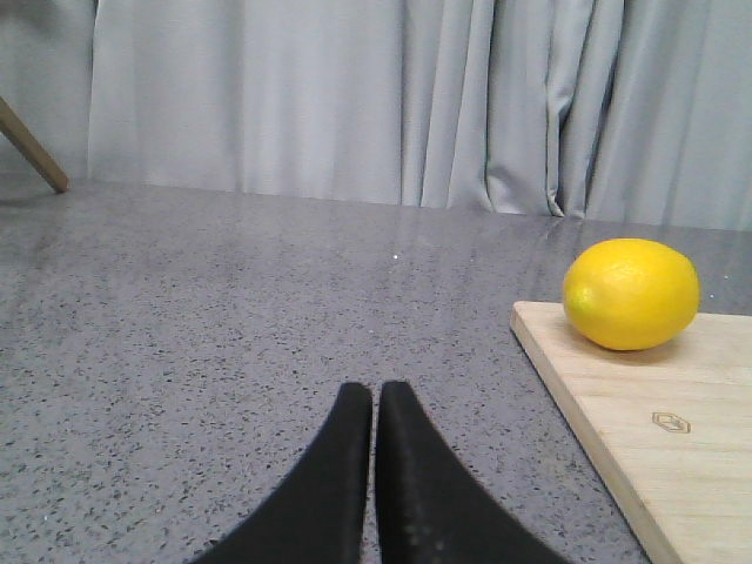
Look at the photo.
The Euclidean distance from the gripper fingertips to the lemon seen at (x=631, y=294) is 24.0 cm.
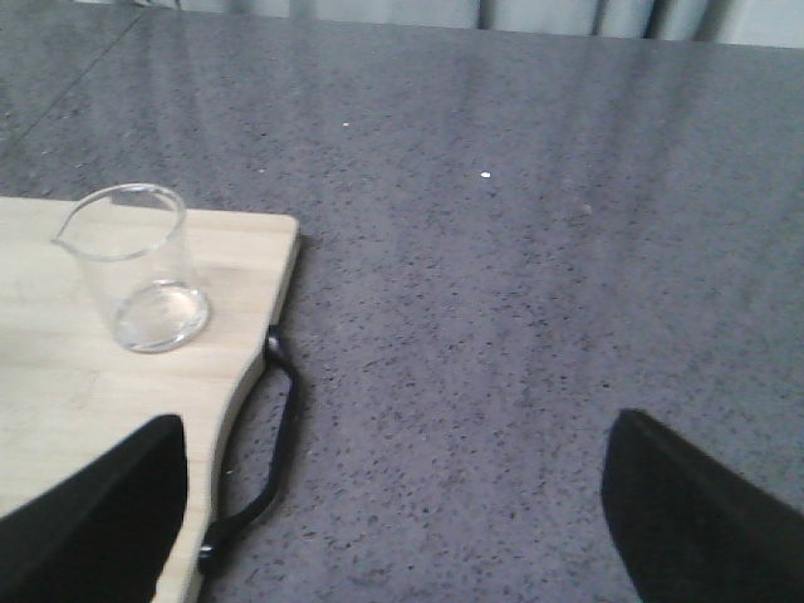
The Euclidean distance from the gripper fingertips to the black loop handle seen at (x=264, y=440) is 16.8 cm.
